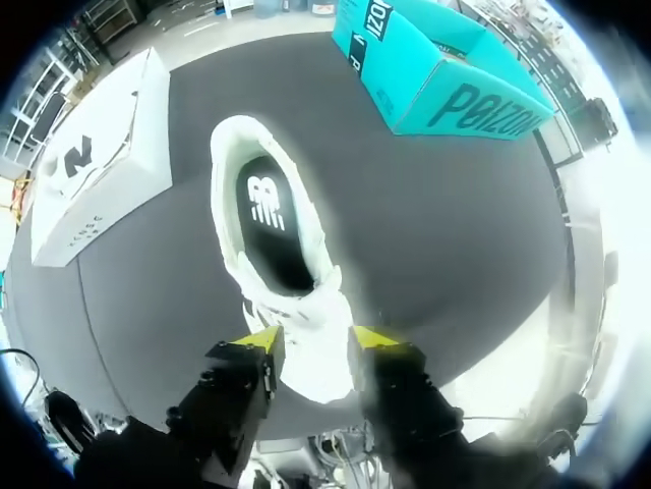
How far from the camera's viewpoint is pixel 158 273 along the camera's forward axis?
23.0 cm

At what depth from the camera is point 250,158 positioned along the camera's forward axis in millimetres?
197

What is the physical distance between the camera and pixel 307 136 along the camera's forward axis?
259mm

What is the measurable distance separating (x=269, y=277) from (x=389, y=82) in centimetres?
28.9

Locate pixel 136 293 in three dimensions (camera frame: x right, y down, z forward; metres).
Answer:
(-0.266, 0.068, 0.224)

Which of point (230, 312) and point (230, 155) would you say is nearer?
point (230, 155)

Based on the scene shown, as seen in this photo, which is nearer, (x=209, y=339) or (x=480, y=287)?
(x=209, y=339)

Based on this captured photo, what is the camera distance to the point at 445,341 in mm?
254

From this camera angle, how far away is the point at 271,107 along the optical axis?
25.9 centimetres

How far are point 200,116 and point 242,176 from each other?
0.562ft

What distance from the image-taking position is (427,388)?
6.4 centimetres

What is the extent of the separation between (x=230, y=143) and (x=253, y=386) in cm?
17.1

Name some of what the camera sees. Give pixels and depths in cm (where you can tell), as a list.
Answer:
- dark insole (270, 218): 20.7 cm
- white tongue (293, 309)

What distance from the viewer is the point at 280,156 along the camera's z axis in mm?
170

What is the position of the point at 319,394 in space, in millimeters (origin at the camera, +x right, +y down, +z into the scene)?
(1, 156, 189)

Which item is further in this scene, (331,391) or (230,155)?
(331,391)

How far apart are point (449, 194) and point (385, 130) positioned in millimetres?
132

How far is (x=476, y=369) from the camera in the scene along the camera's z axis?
0.855 feet
